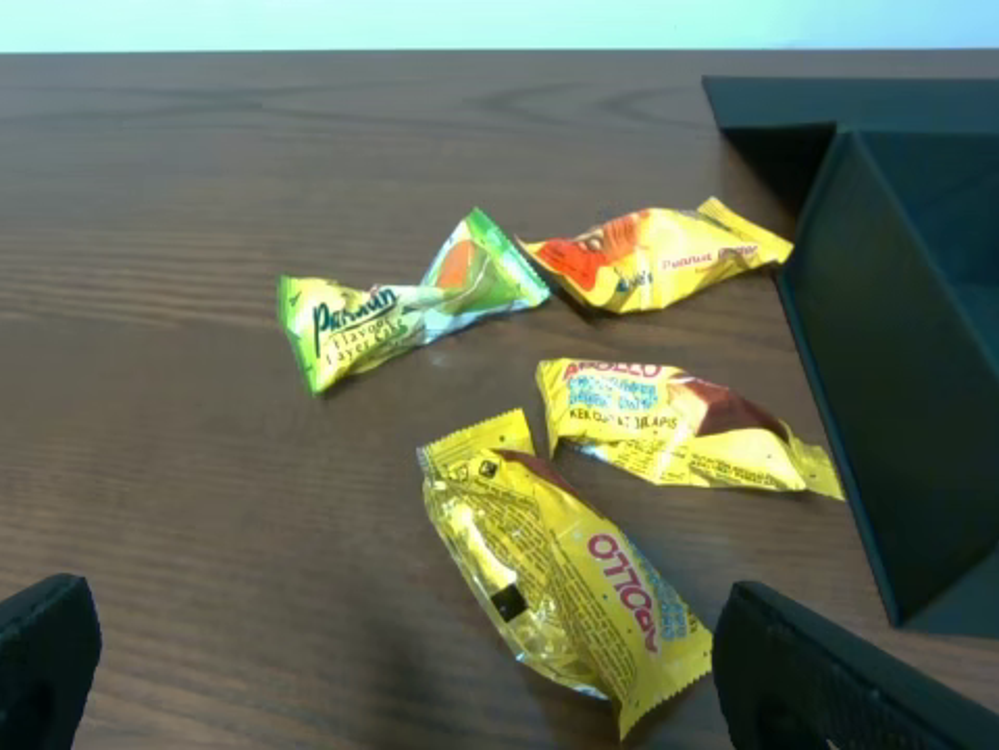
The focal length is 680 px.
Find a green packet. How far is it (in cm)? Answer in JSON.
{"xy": [350, 330], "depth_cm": 29.3}
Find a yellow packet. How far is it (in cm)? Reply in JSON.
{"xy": [596, 623], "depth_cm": 19.9}
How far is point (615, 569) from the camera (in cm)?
20.6
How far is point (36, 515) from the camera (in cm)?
26.9
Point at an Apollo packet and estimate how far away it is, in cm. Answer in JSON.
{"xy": [656, 253], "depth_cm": 31.2}
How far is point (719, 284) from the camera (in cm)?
33.8
